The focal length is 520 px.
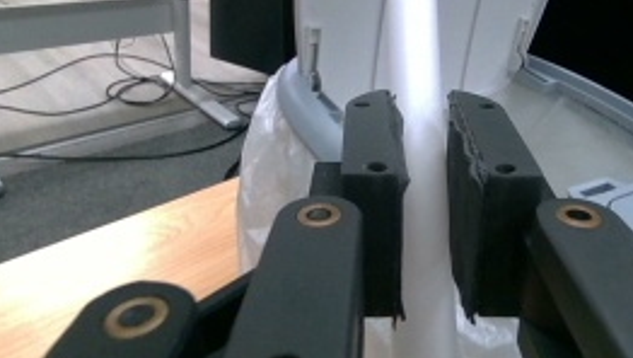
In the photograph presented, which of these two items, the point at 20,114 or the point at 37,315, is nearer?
the point at 37,315

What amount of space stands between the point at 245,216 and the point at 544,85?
19.2cm

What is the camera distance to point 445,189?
0.359ft

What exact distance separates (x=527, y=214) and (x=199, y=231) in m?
0.478

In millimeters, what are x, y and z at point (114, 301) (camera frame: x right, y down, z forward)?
(-23, 14, 66)

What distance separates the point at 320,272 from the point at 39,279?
18.48 inches

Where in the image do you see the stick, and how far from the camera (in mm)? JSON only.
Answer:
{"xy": [414, 37], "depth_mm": 124}

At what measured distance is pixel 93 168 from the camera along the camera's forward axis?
5.474 feet

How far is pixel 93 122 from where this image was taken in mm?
1893

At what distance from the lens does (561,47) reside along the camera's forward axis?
105.8 cm

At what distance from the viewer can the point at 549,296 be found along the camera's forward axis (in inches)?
2.89

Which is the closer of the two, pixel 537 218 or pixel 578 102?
pixel 537 218

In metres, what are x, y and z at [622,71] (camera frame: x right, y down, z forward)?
(0.620, -0.217, 0.978)

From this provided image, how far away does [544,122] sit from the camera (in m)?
0.301

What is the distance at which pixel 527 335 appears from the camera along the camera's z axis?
78 mm

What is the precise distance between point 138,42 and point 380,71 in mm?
2477

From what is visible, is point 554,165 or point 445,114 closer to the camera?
point 445,114

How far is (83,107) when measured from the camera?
6.470 feet
